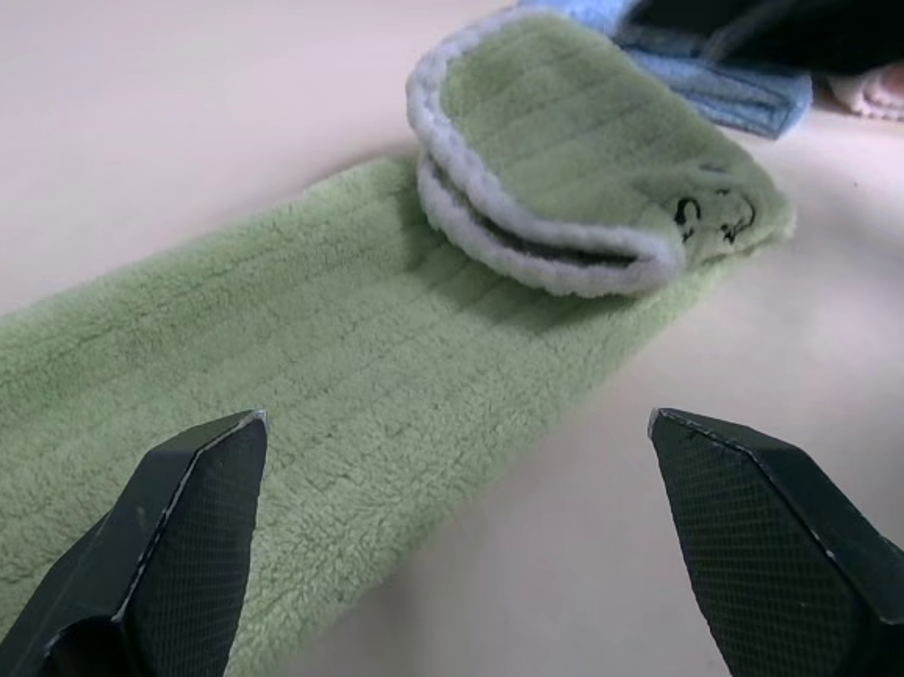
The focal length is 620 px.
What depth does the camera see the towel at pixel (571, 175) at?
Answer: 0.19 meters
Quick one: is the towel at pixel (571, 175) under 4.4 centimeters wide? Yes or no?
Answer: no
